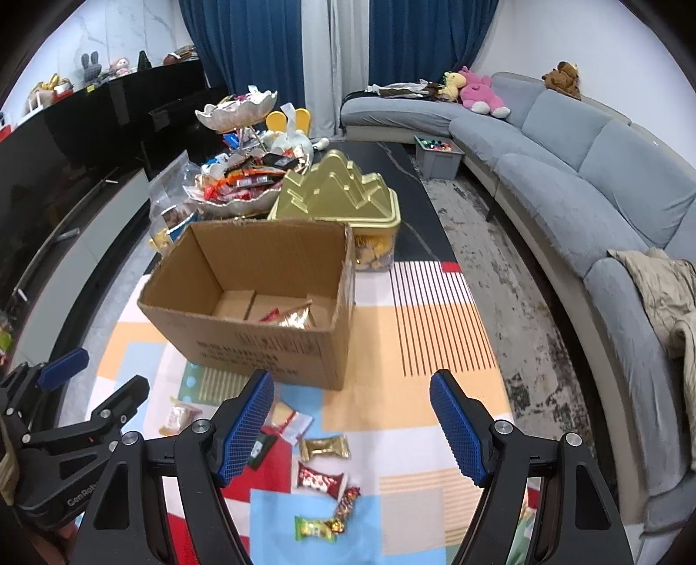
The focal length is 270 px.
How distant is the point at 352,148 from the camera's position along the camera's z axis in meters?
0.87

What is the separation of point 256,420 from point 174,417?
27.5cm

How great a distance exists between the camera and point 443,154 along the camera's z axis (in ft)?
4.59

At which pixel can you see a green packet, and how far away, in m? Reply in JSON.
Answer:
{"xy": [313, 527], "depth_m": 0.207}

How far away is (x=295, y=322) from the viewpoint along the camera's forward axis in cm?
31.4

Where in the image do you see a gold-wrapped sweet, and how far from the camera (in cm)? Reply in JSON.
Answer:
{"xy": [325, 447], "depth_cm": 27.0}

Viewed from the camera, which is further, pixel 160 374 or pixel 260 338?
pixel 160 374

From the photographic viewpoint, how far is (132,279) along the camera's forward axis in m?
1.07

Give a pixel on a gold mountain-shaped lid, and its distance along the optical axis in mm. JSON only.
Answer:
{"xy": [337, 191], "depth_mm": 364}

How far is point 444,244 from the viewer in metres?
0.51

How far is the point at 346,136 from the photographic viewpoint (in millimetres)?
1625

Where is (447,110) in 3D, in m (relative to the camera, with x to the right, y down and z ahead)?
(0.673, -1.330, 1.459)

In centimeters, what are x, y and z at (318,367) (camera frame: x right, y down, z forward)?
(-3.4, 6.8, 26.3)

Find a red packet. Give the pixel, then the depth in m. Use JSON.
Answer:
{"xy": [319, 478], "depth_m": 0.241}

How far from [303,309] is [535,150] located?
1.55 m

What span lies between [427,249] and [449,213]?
92.7 cm

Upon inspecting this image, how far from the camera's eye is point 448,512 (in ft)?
0.72

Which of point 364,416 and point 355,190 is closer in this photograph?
point 364,416

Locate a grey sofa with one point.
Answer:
(587, 173)

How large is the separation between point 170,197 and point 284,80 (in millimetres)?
2132

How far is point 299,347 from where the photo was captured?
23.0 cm

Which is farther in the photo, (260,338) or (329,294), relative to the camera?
(329,294)
